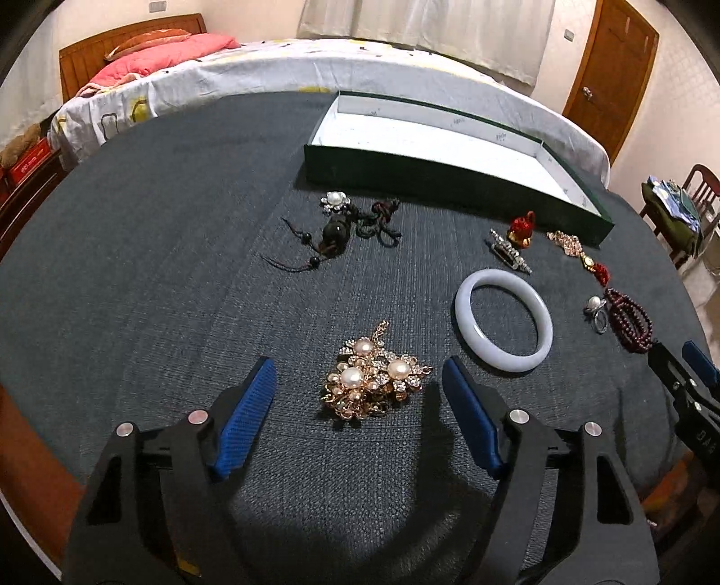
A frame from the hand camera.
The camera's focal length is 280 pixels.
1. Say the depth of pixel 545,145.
Its depth is about 322 millimetres.
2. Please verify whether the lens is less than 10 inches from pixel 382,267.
yes
